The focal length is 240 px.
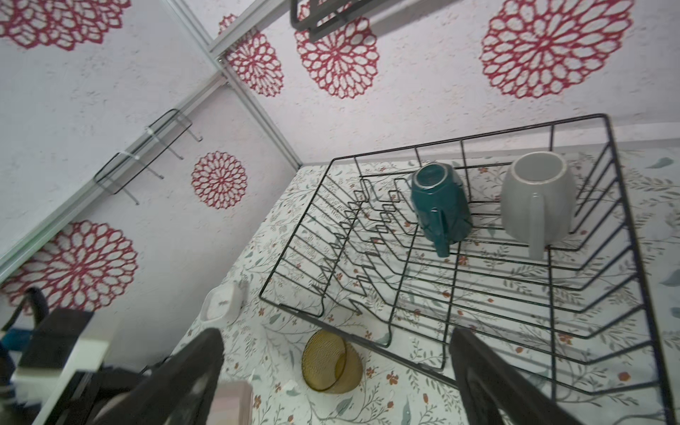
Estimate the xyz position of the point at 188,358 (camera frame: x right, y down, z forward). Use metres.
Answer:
(-0.047, 0.045, 0.076)

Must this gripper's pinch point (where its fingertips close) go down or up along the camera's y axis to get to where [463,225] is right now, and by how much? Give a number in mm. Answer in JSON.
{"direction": "up", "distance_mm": 26}

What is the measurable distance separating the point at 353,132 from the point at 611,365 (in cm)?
61.6

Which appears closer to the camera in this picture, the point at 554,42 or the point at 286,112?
the point at 554,42

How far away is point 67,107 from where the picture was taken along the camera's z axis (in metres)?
0.514

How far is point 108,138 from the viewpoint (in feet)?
1.849

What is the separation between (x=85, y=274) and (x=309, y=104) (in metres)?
0.676

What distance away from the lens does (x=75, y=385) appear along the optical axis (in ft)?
0.678

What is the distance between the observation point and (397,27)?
441mm

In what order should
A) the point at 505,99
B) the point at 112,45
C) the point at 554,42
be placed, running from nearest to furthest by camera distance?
the point at 554,42 → the point at 505,99 → the point at 112,45

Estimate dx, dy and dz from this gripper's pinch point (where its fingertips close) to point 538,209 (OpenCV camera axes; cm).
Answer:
(23.5, -4.9, 18.3)

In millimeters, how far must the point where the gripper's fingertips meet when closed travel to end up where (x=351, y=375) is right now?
291

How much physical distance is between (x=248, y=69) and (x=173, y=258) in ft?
1.820

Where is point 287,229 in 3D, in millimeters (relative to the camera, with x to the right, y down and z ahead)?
(-147, 59, 710)

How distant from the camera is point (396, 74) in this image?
0.507 meters

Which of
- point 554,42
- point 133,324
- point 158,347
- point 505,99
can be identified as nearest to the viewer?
point 554,42

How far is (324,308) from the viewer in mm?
478

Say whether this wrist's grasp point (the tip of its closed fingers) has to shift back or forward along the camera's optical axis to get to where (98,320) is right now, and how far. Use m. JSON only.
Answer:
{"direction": "forward", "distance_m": 0.097}

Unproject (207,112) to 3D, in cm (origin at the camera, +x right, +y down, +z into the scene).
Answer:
(-38.2, -26.4, 70.1)

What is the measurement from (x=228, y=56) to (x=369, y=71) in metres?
0.442

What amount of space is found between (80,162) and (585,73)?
98.1cm

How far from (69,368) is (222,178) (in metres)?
0.629

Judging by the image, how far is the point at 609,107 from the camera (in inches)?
15.06

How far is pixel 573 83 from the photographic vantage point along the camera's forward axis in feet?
1.252

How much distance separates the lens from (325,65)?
0.570 m

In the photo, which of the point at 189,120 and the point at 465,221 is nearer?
the point at 465,221

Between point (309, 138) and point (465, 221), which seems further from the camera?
point (309, 138)
